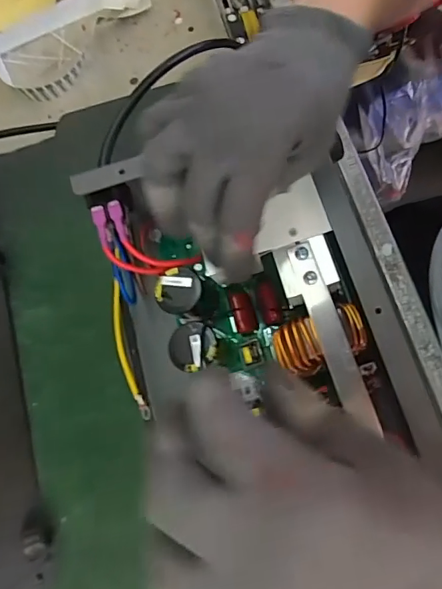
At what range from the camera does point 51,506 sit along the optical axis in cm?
41.6

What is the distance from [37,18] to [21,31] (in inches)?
1.15

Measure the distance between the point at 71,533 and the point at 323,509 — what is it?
1.056 feet

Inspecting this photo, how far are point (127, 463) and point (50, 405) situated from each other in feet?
0.272

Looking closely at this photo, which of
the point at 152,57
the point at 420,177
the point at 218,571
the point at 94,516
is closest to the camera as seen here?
the point at 218,571

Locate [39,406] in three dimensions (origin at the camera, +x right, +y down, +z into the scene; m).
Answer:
(-0.146, 0.086, 0.439)

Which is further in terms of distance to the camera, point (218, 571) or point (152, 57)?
point (152, 57)

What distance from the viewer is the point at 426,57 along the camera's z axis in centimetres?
73.1

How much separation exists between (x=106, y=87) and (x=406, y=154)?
598 millimetres

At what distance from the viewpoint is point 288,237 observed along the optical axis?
0.270 meters

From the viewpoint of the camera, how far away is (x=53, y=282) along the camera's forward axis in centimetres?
45.1

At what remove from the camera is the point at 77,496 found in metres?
0.416

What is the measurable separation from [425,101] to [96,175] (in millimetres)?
730

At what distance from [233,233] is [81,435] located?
0.892ft

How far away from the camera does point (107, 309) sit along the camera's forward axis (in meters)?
0.443

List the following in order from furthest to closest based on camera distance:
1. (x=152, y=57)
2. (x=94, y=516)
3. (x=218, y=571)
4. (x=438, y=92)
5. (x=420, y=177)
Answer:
(x=420, y=177) → (x=438, y=92) → (x=152, y=57) → (x=94, y=516) → (x=218, y=571)

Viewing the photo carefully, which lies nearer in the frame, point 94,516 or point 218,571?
point 218,571

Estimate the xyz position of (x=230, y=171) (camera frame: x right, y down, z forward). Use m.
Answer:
(0.006, -0.060, 0.211)

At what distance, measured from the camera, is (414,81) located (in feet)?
2.412

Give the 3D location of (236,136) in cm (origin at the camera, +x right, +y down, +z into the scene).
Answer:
(0.8, -7.5, 20.7)

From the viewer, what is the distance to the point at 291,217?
269 mm

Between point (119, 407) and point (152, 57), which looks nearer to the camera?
point (119, 407)

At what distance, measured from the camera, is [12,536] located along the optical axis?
1.283ft
